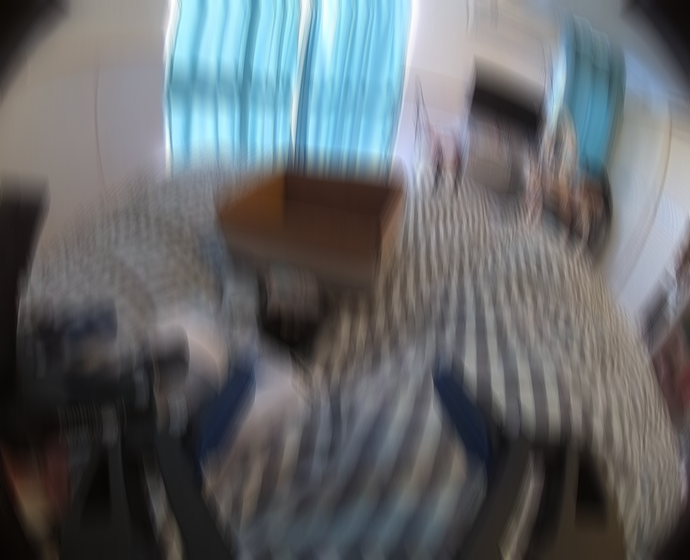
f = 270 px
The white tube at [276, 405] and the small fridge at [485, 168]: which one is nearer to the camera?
The white tube.
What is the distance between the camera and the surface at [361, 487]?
Around 4.0 inches.
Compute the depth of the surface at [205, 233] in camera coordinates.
Around 15.1 inches.
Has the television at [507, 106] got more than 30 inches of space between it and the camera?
Yes.
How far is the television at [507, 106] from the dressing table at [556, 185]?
Around 31.2 inches.
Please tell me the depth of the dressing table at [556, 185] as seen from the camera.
Around 61.7 inches.
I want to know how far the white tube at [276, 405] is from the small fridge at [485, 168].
Around 84.1 inches.
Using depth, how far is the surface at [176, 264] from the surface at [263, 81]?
Around 69.8 inches.
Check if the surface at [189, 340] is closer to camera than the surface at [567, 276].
Yes.
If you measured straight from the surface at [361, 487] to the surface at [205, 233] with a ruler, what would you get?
Around 16.2 inches.
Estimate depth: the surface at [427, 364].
Around 6.9 inches.
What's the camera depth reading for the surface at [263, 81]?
Around 52.7 inches.
